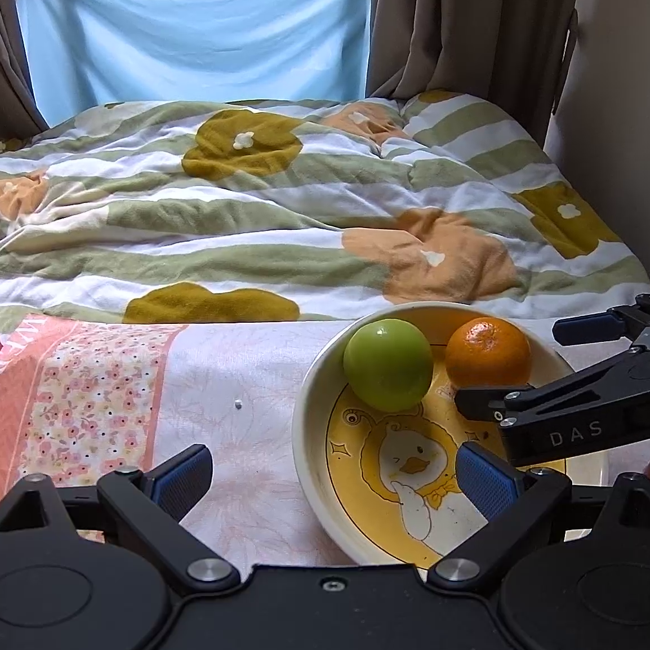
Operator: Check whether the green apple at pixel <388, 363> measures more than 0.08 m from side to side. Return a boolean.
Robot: False
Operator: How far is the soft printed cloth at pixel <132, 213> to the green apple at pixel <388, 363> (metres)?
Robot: 0.624
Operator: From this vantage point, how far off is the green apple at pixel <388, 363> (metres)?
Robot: 0.241
